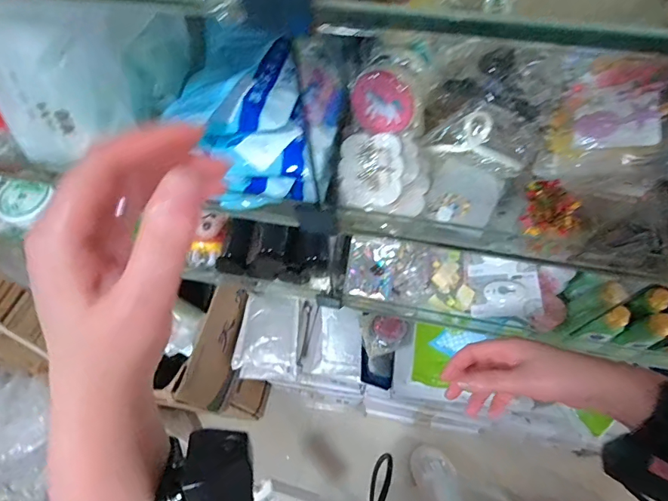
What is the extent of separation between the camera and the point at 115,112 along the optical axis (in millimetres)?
433

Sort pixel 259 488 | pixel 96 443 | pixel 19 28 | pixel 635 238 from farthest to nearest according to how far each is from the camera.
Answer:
1. pixel 259 488
2. pixel 635 238
3. pixel 19 28
4. pixel 96 443

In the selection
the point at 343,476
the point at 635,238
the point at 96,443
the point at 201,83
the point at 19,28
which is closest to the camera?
the point at 96,443

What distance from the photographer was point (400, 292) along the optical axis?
0.662m

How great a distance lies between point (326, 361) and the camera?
35.24 inches

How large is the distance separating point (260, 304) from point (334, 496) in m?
0.666

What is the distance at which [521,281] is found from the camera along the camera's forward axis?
63.1 centimetres

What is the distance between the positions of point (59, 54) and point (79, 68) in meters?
0.022

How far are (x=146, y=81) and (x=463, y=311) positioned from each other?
20.70 inches

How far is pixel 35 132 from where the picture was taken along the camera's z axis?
41.2 centimetres

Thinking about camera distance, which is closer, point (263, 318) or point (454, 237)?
point (454, 237)

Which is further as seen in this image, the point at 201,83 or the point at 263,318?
the point at 263,318

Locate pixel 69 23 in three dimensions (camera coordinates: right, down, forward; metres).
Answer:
(-0.217, -0.186, 0.353)

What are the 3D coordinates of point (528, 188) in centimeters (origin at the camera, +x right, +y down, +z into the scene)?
(18.7, -6.0, 40.3)

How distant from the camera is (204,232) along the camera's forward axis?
2.242 ft

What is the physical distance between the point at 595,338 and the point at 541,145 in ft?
1.022

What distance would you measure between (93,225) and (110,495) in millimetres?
118

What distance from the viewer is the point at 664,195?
42.7 centimetres

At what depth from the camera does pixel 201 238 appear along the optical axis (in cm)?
69.4

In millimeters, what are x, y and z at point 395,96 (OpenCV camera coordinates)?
(63, -158, 432)

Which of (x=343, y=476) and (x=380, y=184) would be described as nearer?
(x=380, y=184)

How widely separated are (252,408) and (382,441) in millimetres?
404

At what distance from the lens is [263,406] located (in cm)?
124.8
